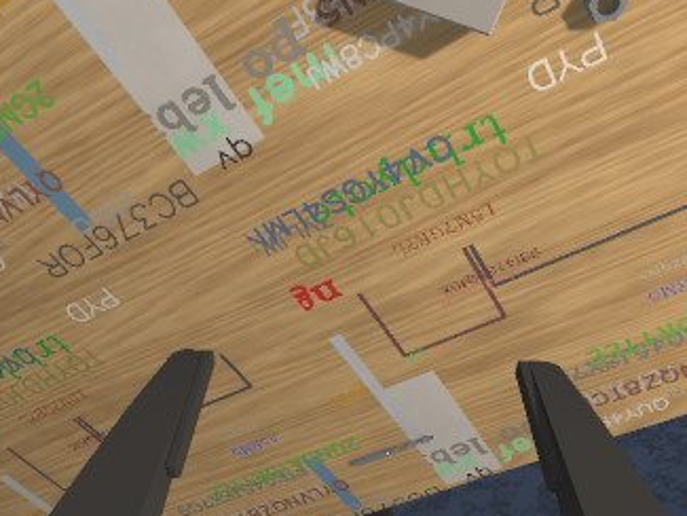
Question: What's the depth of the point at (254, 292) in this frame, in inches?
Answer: ~14.9 inches

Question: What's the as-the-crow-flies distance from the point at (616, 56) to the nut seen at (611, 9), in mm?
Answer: ~26 millimetres

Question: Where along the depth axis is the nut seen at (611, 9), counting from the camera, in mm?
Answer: ~257 millimetres

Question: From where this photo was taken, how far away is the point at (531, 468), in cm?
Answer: ~147.7 centimetres

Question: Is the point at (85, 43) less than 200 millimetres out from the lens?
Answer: no

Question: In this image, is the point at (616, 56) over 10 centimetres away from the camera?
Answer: yes

